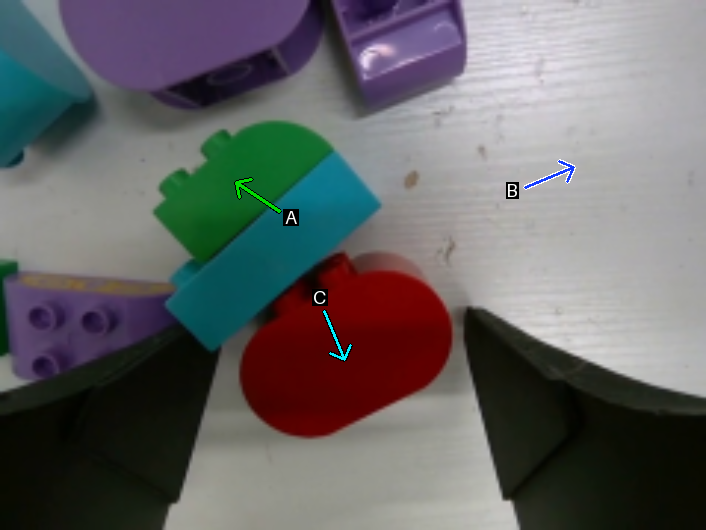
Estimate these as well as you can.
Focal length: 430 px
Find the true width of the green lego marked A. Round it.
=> 2 cm
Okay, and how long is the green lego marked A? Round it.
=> 4 cm
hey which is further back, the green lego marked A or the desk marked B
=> The desk
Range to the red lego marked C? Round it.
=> 12 cm
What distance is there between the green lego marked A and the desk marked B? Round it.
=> 11 cm
